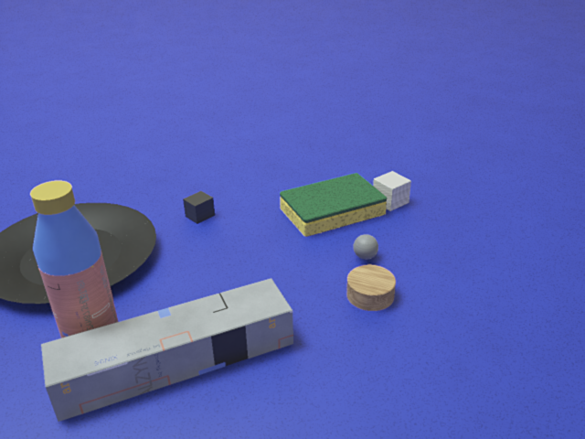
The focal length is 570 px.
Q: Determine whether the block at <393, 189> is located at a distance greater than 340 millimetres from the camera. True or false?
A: True
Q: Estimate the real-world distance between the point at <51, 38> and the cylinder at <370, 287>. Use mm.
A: Roughly 1186 millimetres
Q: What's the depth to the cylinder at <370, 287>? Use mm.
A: Roughly 545 millimetres
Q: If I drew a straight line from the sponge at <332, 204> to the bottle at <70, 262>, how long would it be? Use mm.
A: Roughly 316 millimetres
